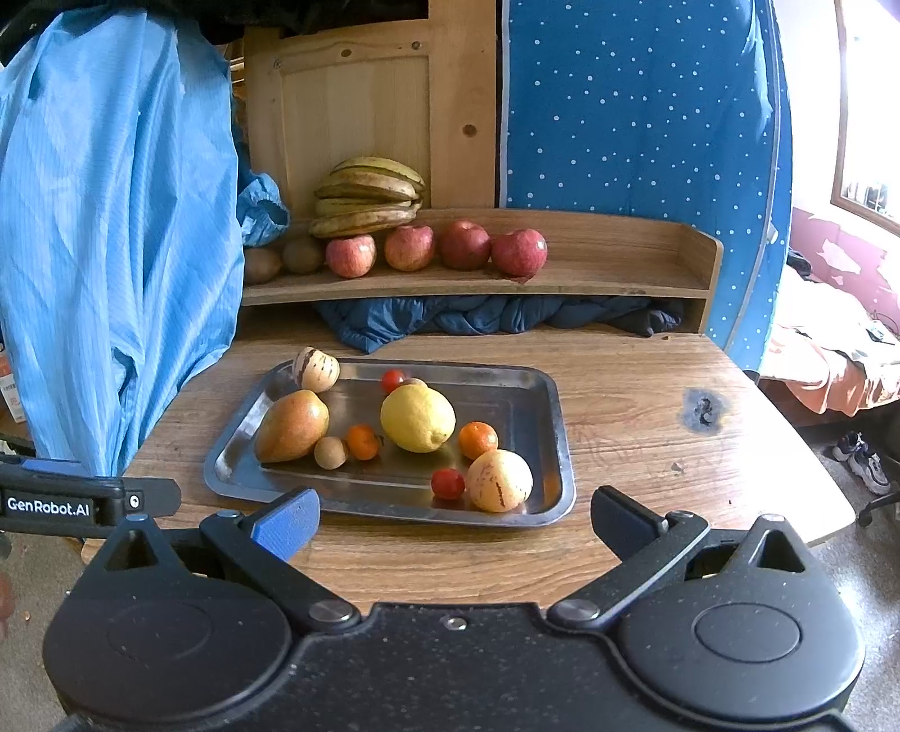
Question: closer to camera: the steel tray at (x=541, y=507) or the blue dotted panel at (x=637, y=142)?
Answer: The steel tray

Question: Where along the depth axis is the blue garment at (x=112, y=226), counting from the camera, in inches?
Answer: Approximately 11 inches

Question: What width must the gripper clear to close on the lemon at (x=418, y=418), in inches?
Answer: Approximately 2 inches

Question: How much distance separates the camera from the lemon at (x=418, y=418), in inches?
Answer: Approximately 12 inches

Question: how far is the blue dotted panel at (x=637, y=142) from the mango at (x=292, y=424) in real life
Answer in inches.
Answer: Approximately 21 inches

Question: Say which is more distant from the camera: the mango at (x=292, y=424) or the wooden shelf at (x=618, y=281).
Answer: The wooden shelf

